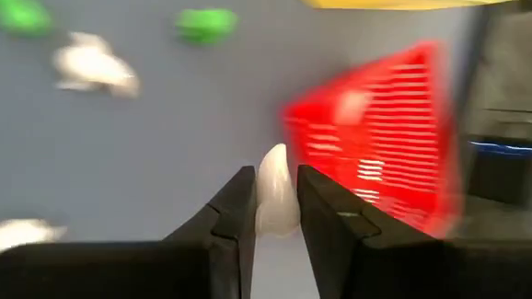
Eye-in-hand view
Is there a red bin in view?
yep

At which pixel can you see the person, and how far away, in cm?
I can't spot any person.

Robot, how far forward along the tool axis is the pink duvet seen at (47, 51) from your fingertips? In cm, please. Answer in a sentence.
I can't find the pink duvet in this picture.

